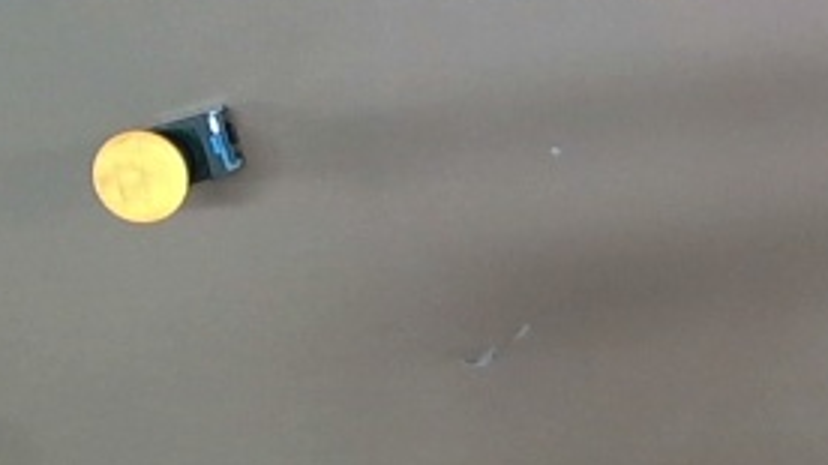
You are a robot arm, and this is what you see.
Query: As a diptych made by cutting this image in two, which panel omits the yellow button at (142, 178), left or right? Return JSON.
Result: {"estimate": "right"}
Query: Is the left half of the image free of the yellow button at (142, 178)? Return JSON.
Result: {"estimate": "no"}
